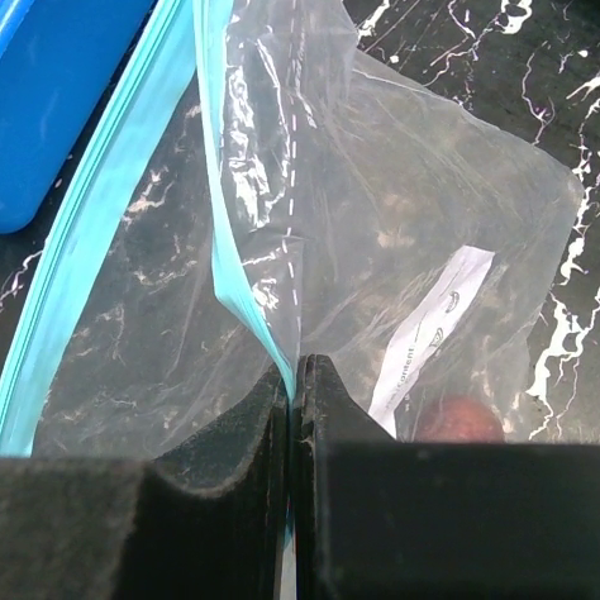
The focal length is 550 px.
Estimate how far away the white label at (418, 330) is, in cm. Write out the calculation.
Actual size: about 2.9 cm
Opposite edges: (403, 322), (441, 343)
Size in the image = sqrt((441 - 403)^2 + (343 - 322)^2) = 43 px
Distance = focal length * actual size / size in the image = 550 * 2.9 / 43 = 37.1 cm
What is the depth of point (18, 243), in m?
0.432
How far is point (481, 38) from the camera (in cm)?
40.8
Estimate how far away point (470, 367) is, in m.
0.355
